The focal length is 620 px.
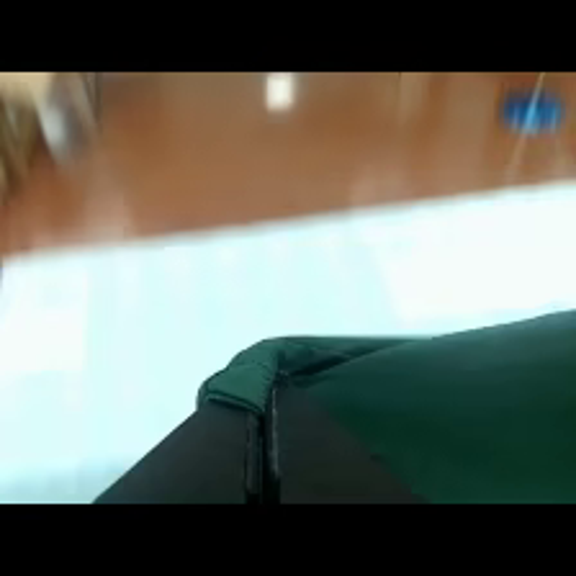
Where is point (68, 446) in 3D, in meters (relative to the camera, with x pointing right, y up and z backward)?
(-0.236, -0.175, -0.729)

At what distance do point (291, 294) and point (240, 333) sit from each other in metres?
0.10

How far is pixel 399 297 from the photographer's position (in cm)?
85.6

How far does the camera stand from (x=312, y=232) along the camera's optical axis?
0.95m

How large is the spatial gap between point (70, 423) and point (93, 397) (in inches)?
1.67

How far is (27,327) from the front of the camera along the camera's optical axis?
0.85 m

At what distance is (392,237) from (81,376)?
488 mm

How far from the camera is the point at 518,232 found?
3.030 ft

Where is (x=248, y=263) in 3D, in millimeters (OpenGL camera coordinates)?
(-30, 51, -913)

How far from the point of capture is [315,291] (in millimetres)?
870

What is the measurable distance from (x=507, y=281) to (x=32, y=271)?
0.69 metres

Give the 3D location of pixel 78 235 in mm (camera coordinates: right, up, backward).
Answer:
(-301, 99, -978)

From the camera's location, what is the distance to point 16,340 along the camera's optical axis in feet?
2.75

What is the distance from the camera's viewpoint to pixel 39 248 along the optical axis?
960 mm

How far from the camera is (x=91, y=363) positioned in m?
0.81

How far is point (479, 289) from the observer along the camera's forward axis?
857mm

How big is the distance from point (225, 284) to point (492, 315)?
14.57 inches

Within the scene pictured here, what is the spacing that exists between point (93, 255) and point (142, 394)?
0.27 meters
